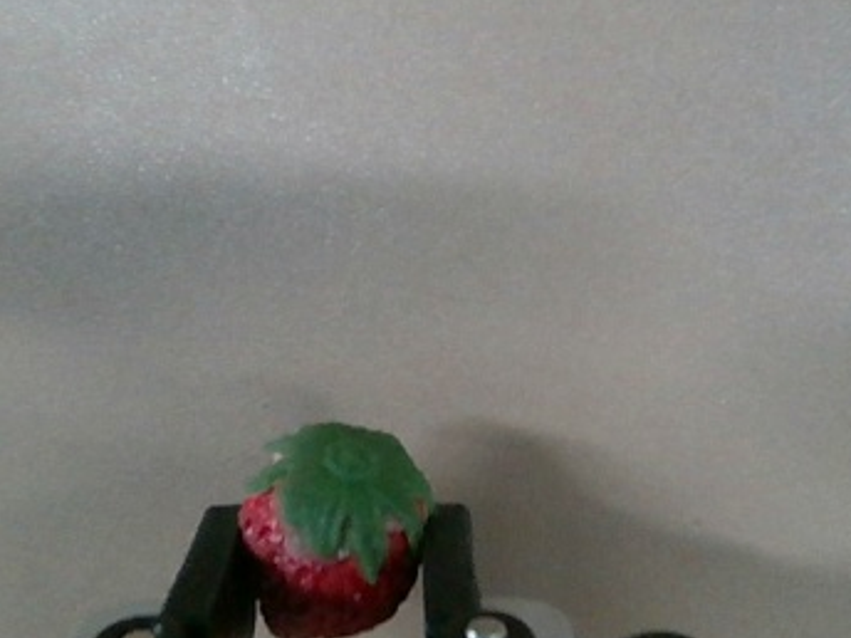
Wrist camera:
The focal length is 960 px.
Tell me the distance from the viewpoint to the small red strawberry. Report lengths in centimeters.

14.0 centimeters.

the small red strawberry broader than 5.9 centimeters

Nope.

